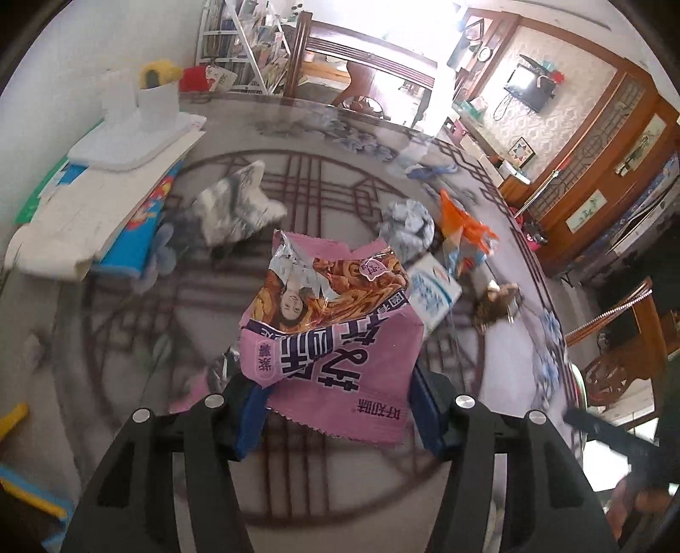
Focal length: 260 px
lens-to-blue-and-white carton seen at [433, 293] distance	0.23 meters.
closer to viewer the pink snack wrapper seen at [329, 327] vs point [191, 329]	The pink snack wrapper seen at [329, 327].
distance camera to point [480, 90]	2.54 meters.
